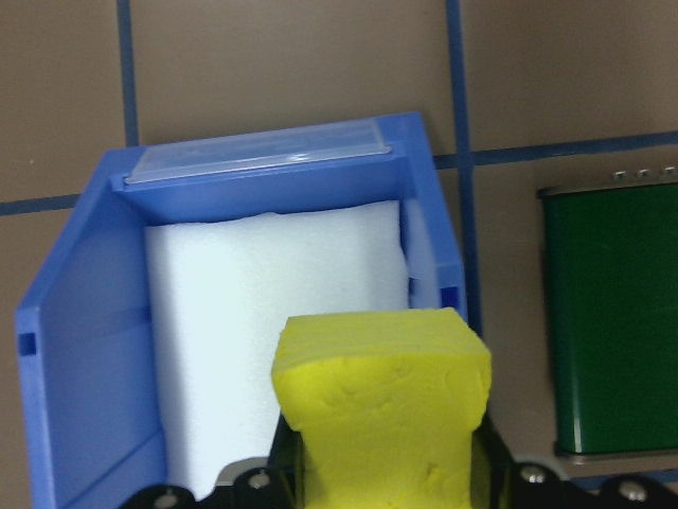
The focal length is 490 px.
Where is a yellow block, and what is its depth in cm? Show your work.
Position in the image: (382, 391)
Opposite edges: (282, 408), (484, 408)
Apparent span = 484 − 282 = 202 px
True span ≈ 5.3 cm
Depth = focal length × true span / apparent span = 490 × 5.3 / 202 = 12.9 cm
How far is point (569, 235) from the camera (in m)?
0.282
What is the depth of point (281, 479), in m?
0.110
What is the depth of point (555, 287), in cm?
29.0
